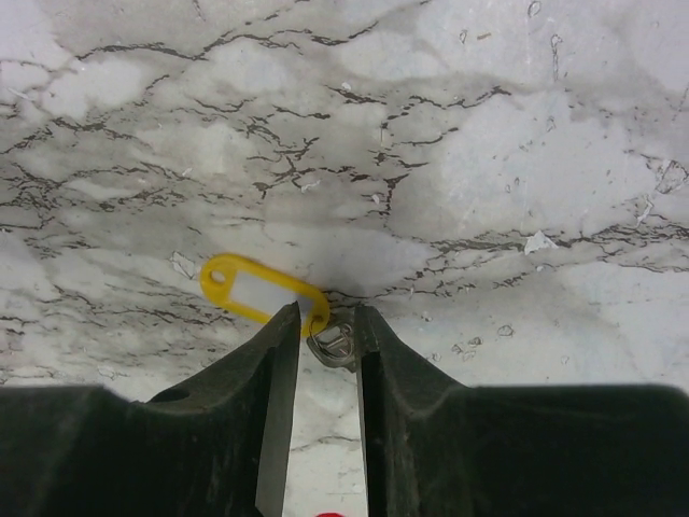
Q: how much do we shift the wrist sideways to center the fingers on the yellow-tagged key at (258, 291)
In inches, please.
A: Left by 1.0 inches
Q: How far must the end effector move forward until its tips are level with the yellow-tagged key at (258, 291)? In inches, please.
A: 0.4 inches
